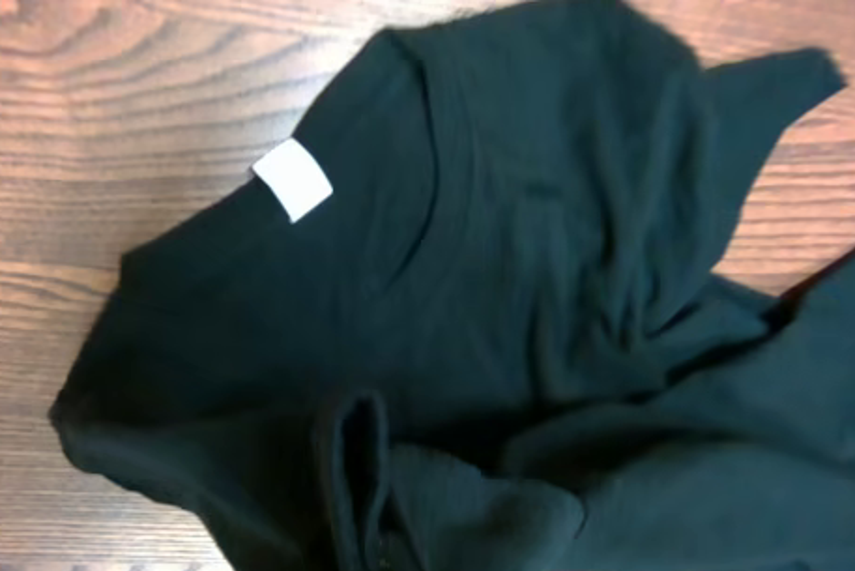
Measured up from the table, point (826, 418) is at twenty-two millimetres.
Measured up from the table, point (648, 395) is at sixteen millimetres.
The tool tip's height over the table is two hundred thirty-five millimetres.
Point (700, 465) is thirty-eight millimetres above the table.
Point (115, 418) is eighteen millimetres above the table.
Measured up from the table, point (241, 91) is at zero millimetres.
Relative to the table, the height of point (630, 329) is sixteen millimetres.
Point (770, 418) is twenty-five millimetres above the table.
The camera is three hundred twenty-one millimetres above the table.
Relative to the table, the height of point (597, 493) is thirty-seven millimetres.
